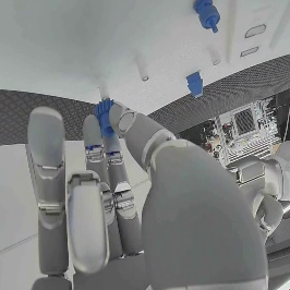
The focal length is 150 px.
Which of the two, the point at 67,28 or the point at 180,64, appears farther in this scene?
the point at 180,64

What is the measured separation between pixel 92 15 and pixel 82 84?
70 mm

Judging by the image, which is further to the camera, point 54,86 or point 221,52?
point 221,52

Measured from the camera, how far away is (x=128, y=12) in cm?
8.4

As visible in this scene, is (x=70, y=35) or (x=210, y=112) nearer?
(x=70, y=35)

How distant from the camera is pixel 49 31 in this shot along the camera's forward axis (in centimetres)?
7.2

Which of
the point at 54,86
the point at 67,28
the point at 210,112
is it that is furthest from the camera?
the point at 210,112

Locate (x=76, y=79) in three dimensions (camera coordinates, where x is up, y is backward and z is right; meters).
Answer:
(0.051, -0.127, -0.063)

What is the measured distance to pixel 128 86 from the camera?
6.94 inches

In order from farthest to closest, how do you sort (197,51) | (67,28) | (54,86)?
1. (197,51)
2. (54,86)
3. (67,28)

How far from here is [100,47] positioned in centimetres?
10.4

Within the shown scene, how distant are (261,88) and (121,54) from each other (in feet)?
1.399

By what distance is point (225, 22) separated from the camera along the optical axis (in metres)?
0.106

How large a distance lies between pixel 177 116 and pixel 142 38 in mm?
302

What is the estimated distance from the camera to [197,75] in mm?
187

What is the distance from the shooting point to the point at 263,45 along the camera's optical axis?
13.9 centimetres

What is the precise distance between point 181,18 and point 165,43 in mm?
26

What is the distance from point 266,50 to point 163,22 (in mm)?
168

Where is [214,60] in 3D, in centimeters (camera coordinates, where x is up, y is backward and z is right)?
(7.4, -14.0, 7.3)

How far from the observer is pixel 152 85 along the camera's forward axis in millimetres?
193

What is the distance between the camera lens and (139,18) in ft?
0.300

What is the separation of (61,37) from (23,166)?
0.949m

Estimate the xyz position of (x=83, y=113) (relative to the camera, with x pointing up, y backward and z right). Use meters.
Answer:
(0.038, -0.208, -0.091)
